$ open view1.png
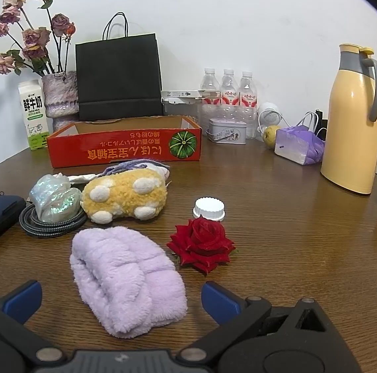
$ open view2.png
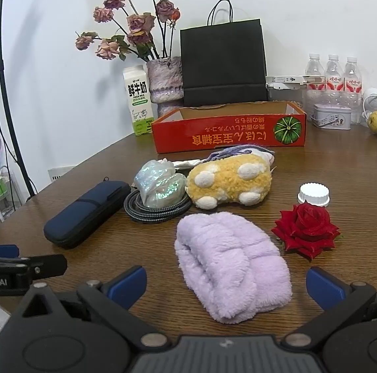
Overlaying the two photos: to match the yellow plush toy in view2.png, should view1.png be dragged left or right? Right
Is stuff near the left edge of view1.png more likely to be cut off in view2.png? No
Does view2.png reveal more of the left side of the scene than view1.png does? Yes
